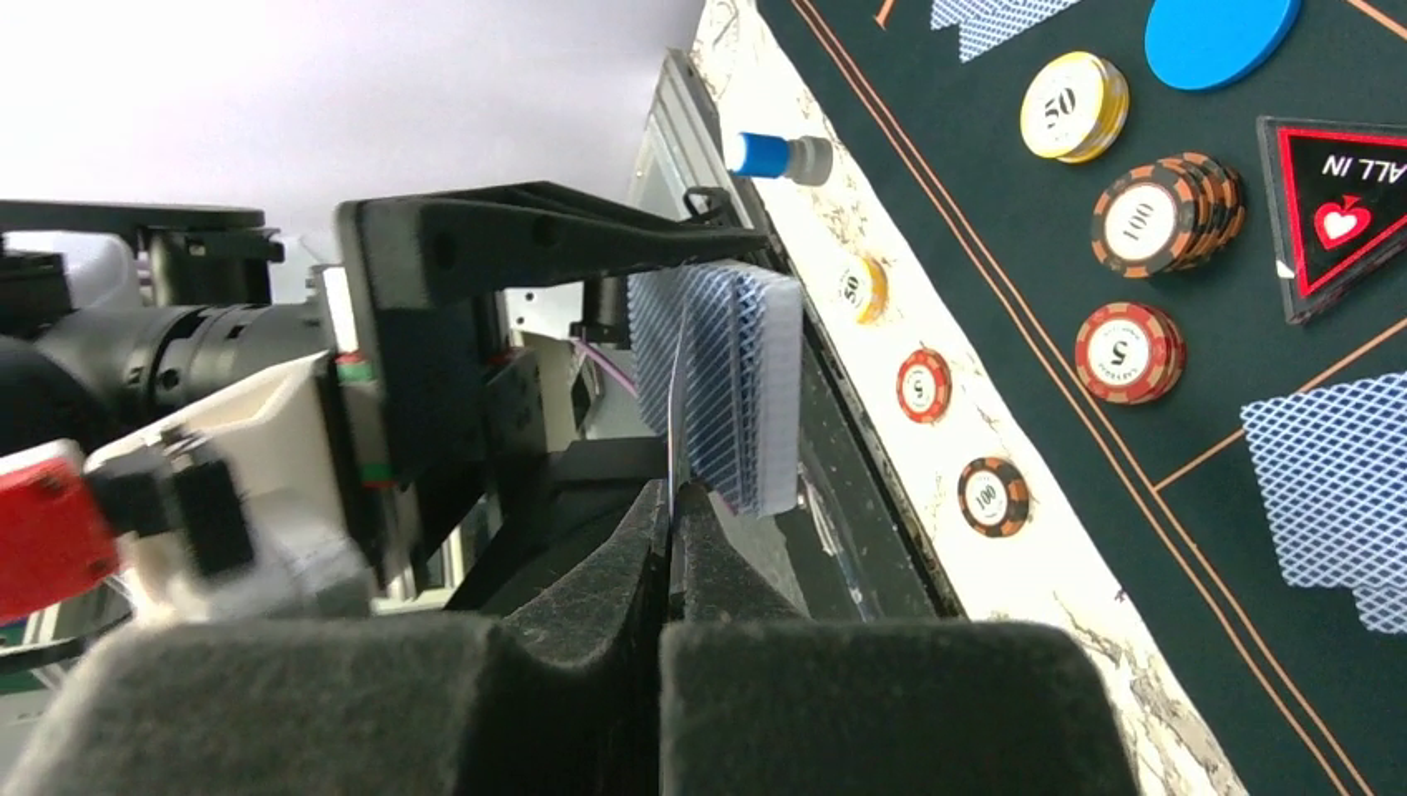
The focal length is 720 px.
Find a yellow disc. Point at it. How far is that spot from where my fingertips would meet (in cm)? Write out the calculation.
Where the fingertips would meet: at (682, 493), depth ≈ 14.9 cm
Yellow disc: at (861, 286), depth ≈ 43.6 cm
Ahead = object depth - fingertip depth = 43.6 - 14.9 = 28.7 cm
Right of the fingertips ≈ 9.8 cm
Down from the fingertips ≈ -8.9 cm
Distance = √(ahead² + right² + down²) = √(28.7² + 9.8² + (-8.9)²) = 31.6 cm
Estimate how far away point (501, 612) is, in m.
0.177
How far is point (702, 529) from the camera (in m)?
0.112
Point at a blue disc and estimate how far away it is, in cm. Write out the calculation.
Location: (1208, 37)
Edges: (1145, 45), (1278, 45)
Apparent size = 1278 - 1145 = 133 px
Actual size ≈ 4.4 cm
Depth = focal length · actual size / apparent size = 720 · 4.4 / 133 = 23.8 cm
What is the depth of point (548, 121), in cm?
74.9
